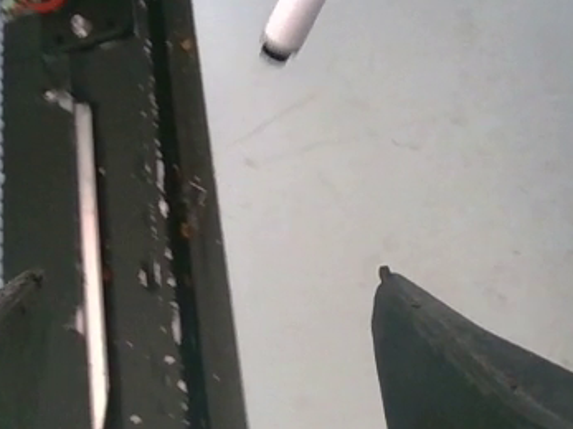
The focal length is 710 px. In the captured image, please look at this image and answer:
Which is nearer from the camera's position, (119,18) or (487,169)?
(487,169)

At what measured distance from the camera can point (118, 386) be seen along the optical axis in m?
0.412

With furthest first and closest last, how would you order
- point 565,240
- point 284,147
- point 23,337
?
point 284,147 → point 565,240 → point 23,337

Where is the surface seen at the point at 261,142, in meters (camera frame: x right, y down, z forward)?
(-0.017, -0.045, 0.446)

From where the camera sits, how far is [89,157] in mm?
466

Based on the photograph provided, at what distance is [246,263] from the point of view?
0.423m

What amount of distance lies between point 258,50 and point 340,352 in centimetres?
20.3

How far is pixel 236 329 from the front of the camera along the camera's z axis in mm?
412

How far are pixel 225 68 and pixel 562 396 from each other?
406 millimetres

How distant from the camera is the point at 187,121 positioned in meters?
0.466

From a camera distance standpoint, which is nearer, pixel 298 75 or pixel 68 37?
pixel 298 75

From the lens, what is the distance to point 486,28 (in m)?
0.436

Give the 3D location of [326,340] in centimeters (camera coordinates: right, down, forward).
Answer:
(2.1, 6.9, 39.7)

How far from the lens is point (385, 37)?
45.0cm

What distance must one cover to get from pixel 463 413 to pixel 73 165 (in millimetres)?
410

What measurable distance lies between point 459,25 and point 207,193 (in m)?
0.185

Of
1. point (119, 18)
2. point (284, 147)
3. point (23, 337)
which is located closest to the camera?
point (23, 337)

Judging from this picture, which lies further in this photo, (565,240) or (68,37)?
(68,37)

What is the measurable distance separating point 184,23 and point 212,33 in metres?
0.025

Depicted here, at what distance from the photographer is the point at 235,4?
48.4 centimetres

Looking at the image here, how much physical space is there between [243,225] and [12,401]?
319 mm

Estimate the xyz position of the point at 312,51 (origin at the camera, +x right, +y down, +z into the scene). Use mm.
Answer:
(16, -104, 459)

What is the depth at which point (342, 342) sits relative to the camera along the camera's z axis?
395 millimetres
